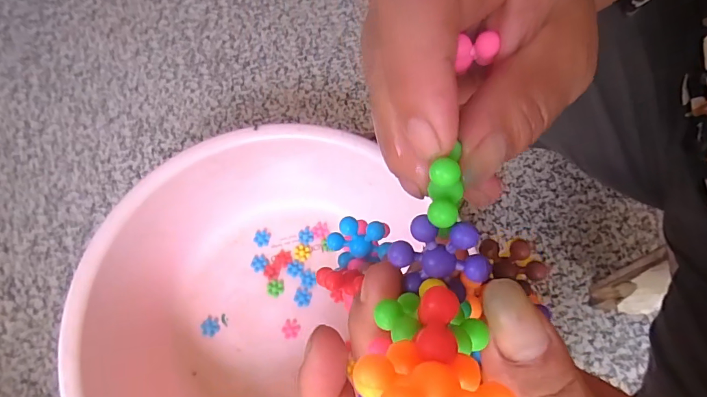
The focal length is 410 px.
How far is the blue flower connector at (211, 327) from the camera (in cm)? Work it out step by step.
Edges: (210, 315), (210, 337)
Physical span ≈ 3.3 cm
Apparent span = 337 - 315 = 22 px
Distance from the camera = focal length × physical span / apparent span = 410 × 3.3 / 22 = 61.5 cm
